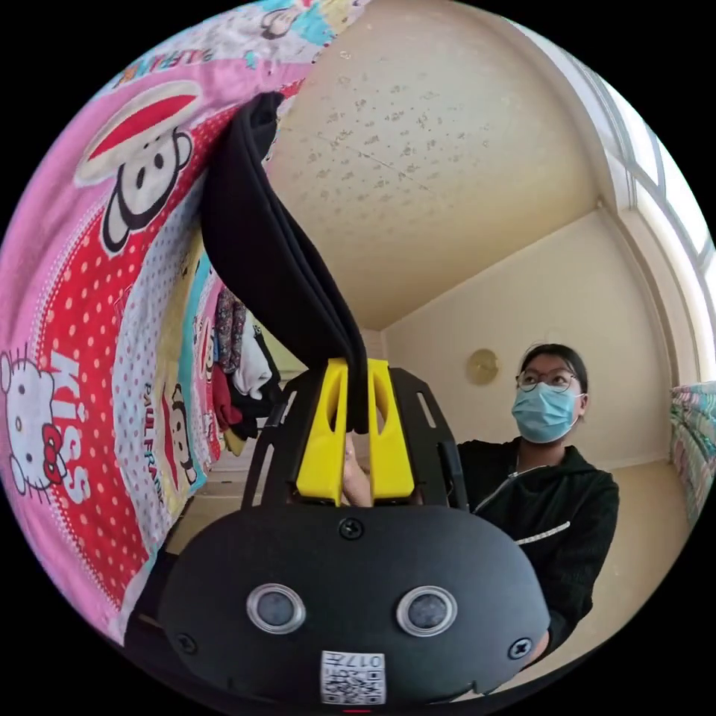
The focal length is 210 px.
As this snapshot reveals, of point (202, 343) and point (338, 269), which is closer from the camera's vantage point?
point (202, 343)

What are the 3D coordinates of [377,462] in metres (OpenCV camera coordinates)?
(0.006, 0.034, 0.070)

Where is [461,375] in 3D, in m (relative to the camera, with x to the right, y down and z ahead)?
(1.131, 0.105, 2.212)

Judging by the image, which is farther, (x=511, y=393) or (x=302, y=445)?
(x=511, y=393)

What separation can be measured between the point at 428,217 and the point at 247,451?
10.049 feet

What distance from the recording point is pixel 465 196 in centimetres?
103.4

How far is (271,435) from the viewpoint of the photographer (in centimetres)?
7.7

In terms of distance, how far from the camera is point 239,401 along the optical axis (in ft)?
2.464

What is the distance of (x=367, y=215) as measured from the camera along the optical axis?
1260 mm

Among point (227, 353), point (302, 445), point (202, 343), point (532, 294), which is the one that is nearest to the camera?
point (302, 445)

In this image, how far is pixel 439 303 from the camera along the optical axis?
7.825 feet

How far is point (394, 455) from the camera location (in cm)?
7.2

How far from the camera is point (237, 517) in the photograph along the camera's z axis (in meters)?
0.045

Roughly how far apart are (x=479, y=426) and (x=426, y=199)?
2.161m

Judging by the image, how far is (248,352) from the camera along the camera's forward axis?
0.726 m

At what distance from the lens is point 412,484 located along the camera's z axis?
63 mm

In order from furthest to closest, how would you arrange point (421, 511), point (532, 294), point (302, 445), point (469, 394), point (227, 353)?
1. point (469, 394)
2. point (532, 294)
3. point (227, 353)
4. point (302, 445)
5. point (421, 511)

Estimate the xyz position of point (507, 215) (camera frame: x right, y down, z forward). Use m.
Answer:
(1.126, -1.151, 1.125)

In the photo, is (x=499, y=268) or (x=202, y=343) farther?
(x=499, y=268)

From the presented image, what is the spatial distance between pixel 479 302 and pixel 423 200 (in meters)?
1.263

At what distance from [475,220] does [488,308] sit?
93.2cm

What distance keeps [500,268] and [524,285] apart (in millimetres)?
313

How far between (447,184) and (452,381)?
1.966m
